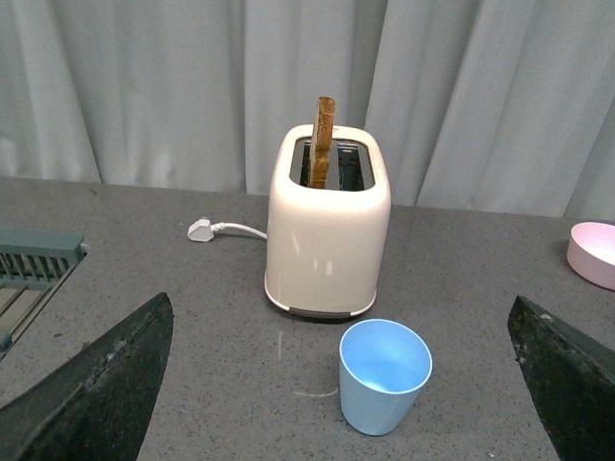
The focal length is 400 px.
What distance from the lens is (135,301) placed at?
0.49 m

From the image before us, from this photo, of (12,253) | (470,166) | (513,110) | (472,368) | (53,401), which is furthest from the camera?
(470,166)

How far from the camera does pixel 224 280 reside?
0.53 metres

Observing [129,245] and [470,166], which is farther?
[470,166]

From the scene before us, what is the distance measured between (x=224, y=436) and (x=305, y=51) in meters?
0.52

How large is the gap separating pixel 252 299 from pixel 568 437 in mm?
440

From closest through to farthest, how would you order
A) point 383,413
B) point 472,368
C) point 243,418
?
point 383,413 < point 243,418 < point 472,368

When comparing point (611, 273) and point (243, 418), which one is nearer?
point (243, 418)

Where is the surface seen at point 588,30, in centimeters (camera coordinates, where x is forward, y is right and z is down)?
(56.8, 39.2, -27.9)

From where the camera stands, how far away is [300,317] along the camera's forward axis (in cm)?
48.2

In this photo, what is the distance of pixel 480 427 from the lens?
382 mm

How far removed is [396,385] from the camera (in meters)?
0.38

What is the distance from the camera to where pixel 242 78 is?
2.075 ft

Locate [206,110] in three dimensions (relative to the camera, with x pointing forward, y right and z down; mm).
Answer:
(663, -166, -198)

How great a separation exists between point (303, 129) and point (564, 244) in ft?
1.53

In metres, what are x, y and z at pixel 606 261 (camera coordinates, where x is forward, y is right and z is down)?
(0.544, 0.402, 0.042)

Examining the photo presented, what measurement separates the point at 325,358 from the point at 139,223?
37.6cm

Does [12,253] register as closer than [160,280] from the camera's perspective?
No

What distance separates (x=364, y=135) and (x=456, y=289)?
0.24 meters

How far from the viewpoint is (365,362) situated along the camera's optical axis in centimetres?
38.8

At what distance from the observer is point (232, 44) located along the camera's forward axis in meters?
0.61

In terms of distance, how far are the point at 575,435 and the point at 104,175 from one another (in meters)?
0.80

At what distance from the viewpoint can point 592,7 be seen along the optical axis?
1.814 ft
